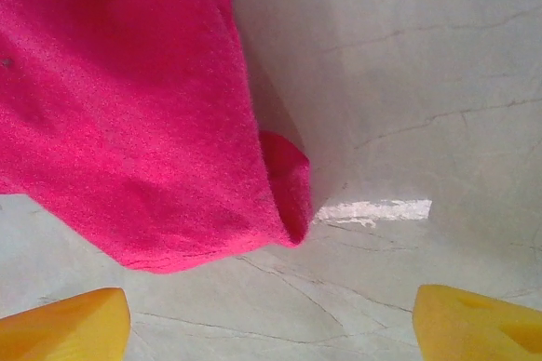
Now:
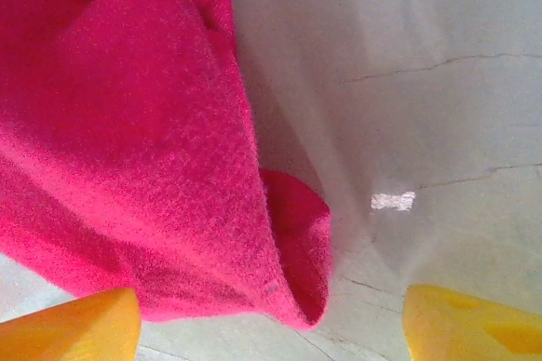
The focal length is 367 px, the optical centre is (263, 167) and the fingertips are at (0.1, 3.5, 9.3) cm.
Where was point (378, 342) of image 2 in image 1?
[352, 279]
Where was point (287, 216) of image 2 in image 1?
[274, 167]
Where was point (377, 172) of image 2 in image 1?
[345, 126]
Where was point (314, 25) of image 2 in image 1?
[293, 7]
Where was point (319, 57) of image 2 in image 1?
[299, 33]
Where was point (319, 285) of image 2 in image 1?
[300, 217]
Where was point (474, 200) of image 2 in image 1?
[420, 144]
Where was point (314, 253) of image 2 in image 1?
[296, 192]
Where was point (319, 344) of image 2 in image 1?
[301, 288]
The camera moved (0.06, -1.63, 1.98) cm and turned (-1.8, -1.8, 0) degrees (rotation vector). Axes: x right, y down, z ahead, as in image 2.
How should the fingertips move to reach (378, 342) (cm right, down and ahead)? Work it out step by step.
Same point in image 1: (352, 279)
Lens distortion: small
Corrected for the turn = (352, 279) rotated by (1.8, 1.8, 0) degrees = (363, 267)
Disparity in y = 267 − 342 = -75 px
Pixels from centre = 267 − 167 = 100 px
Depth = (focal length × move down − pixels from centre × move ahead) ÷ disparity = (367 × (-1.63) − 100 × 1.98) ÷ (-75) = (-598.21 − 198) ÷ (-75) = -796.21 ÷ (-75) = 10.6 cm
Right of the camera = (x − centre x) × depth ÷ focal length = (378 − 263) × 10.6 ÷ 367 = 3.3 cm
Down from the camera = (y − centre y) × depth ÷ focal length = (342 − 167) × 10.6 ÷ 367 = 5.1 cm
Offset = (right, down, depth) − fingertips = (3.3, 5.1, 10.6) − (0.1, 3.5, 9.3) = (3.2, 1.6, 1.3) cm
Between the fingers? no
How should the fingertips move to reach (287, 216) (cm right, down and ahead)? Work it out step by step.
Same point in image 1: (274, 167)
Lens distortion: small
Corrected for the turn = (274, 167) rotated by (1.8, 1.8, 0) degrees = (286, 155)
Disparity in y = 155 − 216 = -61 px
Pixels from centre = 155 − 167 = -12 px
Depth = (focal length × move down − pixels from centre × move ahead) ÷ disparity = (367 × (-1.63) − (-12) × 1.98) ÷ (-61) = (-598.21 − (-23.76)) ÷ (-61) = -574.45 ÷ (-61) = 9.4 cm
Right of the camera = (x − centre x) × depth ÷ focal length = (287 − 263) × 9.4 ÷ 367 = 0.6 cm
Down from the camera = (y − centre y) × depth ÷ focal length = (216 − 167) × 9.4 ÷ 367 = 1.3 cm
Offset = (right, down, depth) − fingertips = (0.6, 1.3, 9.4) − (0.1, 3.5, 9.3) = (0.5, -2.2, 0.1) cm
Between the fingers? no
